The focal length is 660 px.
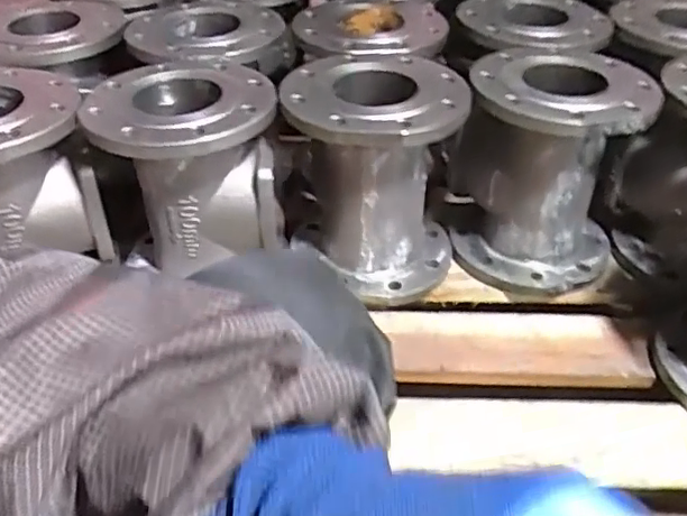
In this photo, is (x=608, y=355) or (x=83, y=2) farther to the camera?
(x=83, y=2)

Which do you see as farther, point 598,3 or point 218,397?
point 598,3

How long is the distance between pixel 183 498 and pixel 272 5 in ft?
2.919

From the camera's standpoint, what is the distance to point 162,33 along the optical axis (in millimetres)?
855

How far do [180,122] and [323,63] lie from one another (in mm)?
191

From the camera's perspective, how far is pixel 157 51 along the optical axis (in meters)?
0.821

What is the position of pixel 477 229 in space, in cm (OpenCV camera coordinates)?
(18.2, -3.9, 89.9)

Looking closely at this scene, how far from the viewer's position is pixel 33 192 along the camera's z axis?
78.4 centimetres

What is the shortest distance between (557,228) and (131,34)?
0.583m

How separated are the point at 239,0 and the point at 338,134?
42.9 centimetres

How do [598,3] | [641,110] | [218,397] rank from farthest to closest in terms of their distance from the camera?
[598,3]
[641,110]
[218,397]

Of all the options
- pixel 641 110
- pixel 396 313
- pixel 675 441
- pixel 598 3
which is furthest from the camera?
pixel 598 3

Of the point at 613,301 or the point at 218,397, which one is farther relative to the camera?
the point at 613,301

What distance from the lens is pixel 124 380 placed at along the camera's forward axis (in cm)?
23.0

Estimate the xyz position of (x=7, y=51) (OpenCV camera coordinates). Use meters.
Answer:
(-0.422, -0.260, 0.829)

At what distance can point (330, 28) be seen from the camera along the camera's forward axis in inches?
33.51

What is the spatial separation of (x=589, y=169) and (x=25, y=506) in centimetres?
71.7

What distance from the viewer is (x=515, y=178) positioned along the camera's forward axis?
82.2 centimetres

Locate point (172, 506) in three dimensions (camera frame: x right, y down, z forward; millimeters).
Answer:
(-52, 76, 202)

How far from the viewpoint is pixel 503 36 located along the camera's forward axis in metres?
0.814

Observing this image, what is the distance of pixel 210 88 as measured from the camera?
75.9 cm

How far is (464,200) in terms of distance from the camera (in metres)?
0.959

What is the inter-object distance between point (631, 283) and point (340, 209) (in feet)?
1.302
